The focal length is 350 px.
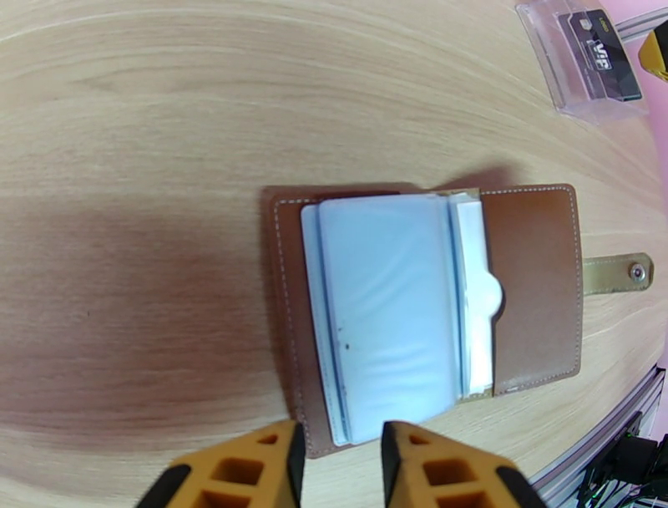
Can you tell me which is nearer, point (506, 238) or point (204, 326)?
point (204, 326)

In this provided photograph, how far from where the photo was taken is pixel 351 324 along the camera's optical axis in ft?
0.417

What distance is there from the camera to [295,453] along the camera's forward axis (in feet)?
0.262

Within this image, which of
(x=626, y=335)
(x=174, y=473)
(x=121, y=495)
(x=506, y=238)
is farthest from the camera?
(x=626, y=335)

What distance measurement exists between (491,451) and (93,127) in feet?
0.859

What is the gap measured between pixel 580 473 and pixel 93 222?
0.444 m

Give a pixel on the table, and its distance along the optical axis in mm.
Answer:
[167,125], 112 mm

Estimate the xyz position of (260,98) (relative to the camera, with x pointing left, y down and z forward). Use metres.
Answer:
(0.031, -0.065, 0.126)

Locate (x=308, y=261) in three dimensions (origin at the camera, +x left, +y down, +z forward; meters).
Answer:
(0.010, 0.000, 0.123)

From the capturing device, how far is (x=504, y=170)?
0.591 feet

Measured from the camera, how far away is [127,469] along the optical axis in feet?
0.329

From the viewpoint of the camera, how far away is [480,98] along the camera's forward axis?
176 mm

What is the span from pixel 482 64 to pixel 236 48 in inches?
5.85

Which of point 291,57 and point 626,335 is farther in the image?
point 626,335

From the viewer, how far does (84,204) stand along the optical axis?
0.100 metres

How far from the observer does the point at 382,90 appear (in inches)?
5.85

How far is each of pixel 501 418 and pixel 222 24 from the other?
253mm

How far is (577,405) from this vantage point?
0.221 metres
